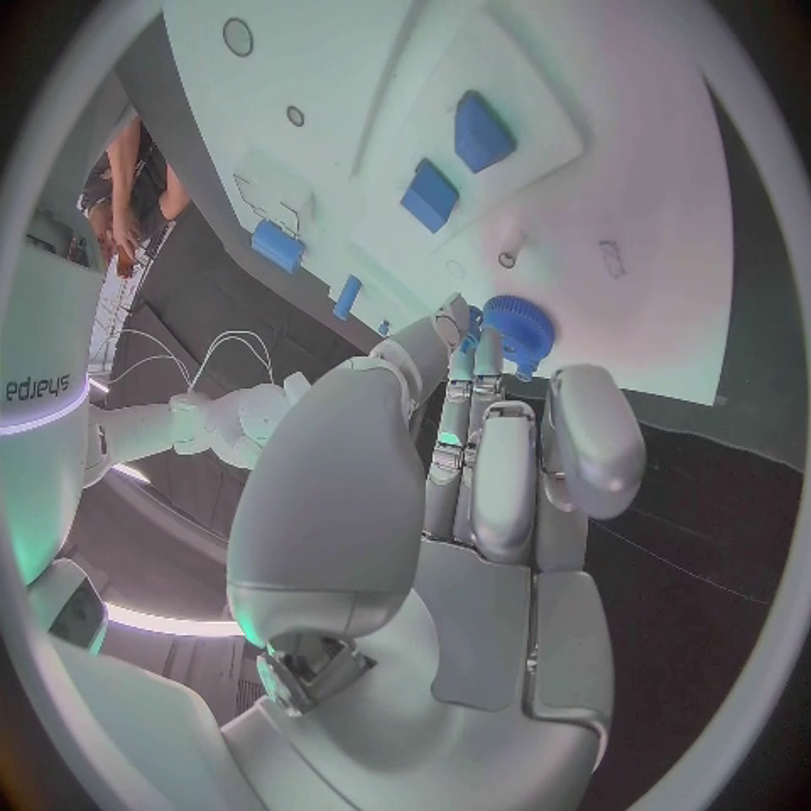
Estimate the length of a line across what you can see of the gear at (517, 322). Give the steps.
Real span ≈ 4.6 cm
Edge pixels: (499, 296), (543, 358)
Span in pixels = sqrt((543 - 499)^2 + (358 - 296)^2) = 76 px
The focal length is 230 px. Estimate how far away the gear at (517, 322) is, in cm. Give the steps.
Depth = focal length * real span / span in pixels = 230 * 4.6 / 76 = 13.9 cm
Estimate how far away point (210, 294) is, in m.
0.97
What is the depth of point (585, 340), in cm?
12.6
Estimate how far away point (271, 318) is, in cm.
110.6
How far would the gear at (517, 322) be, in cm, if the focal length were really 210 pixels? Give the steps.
Depth = focal length * real span / span in pixels = 210 * 4.6 / 76 = 12.7 cm
